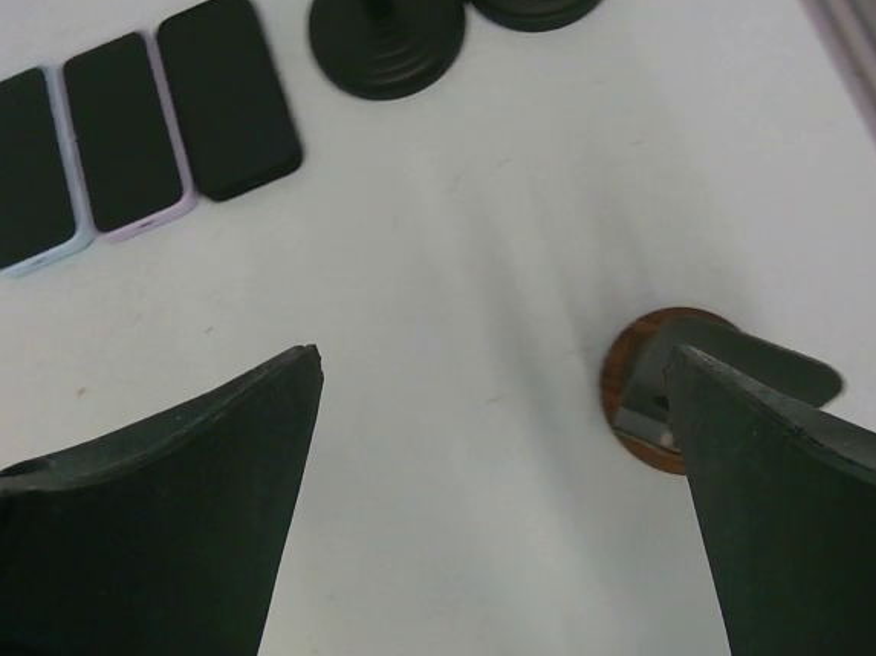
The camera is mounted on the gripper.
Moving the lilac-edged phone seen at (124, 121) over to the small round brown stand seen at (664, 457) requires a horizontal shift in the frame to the right.
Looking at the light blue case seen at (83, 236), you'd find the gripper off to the right in this shot.
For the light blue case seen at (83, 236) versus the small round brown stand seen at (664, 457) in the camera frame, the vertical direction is up.
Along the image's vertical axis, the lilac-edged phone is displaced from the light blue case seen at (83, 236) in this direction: up.
